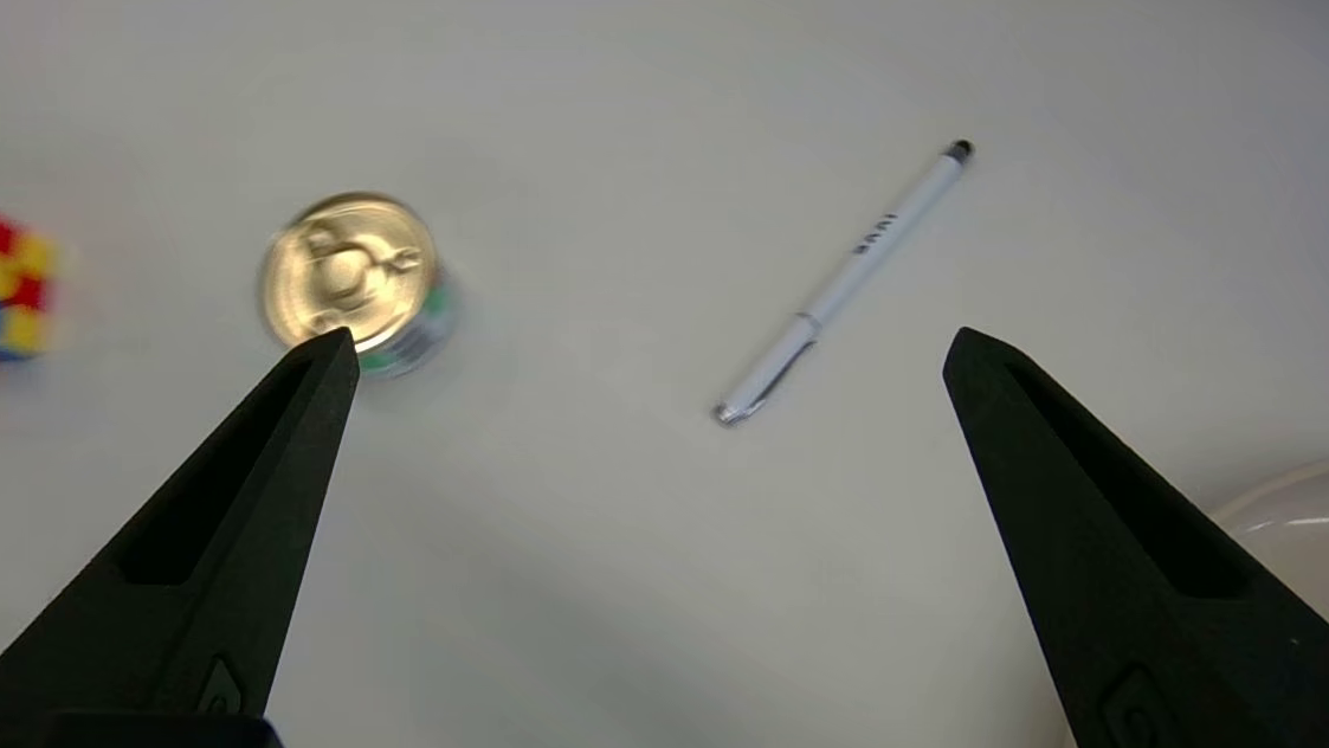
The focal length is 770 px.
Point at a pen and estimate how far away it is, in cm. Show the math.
Pixel: (842, 279)
Opposite edges: (723, 424), (968, 141)
Span in pixels = sqrt((968 - 723)**2 + (424 - 141)**2) = 374 px
Actual span ~ 16.1 cm
Depth = focal length * actual span / span in pixels = 770 * 16.1 / 374 = 33.1 cm
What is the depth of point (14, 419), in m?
0.366
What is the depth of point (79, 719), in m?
0.063
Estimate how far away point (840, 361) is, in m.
0.304
